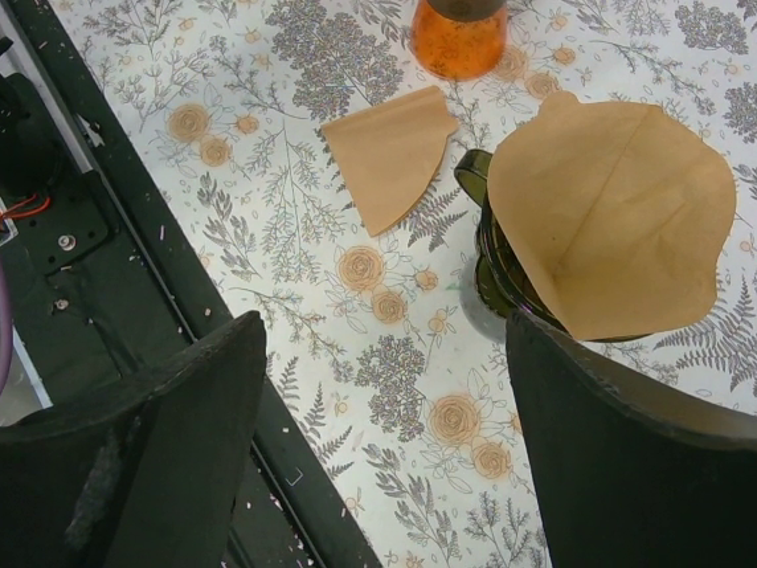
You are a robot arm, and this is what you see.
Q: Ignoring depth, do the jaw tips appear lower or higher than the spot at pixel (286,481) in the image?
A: higher
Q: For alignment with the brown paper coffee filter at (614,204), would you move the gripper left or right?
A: right
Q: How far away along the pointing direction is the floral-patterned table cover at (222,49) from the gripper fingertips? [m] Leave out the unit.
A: 0.397
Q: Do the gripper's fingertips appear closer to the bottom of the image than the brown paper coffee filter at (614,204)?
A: yes
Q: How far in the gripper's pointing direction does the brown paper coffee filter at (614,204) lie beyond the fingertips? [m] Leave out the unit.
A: 0.105
